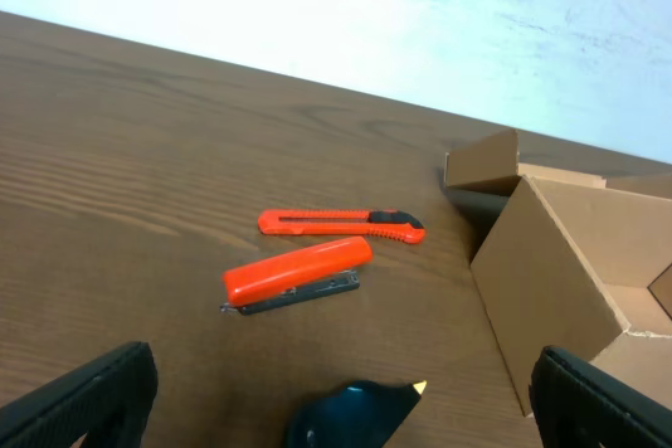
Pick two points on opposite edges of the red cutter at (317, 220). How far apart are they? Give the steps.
Physical size ≈ 14.4 cm
Edges: (260, 217), (423, 228)
Size in the image = √((423 - 260)² + (228 - 217)²) = 163 px
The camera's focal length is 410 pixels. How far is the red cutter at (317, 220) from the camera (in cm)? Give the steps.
Depth = focal length × physical size / size in the image = 410 × 14.4 / 163 = 36.2 cm
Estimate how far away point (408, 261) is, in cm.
34.9
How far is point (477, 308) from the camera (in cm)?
32.6
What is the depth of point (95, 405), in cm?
7.5
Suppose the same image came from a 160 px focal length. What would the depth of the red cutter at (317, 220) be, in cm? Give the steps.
Depth = focal length × physical size / size in the image = 160 × 14.4 / 163 = 14.1 cm
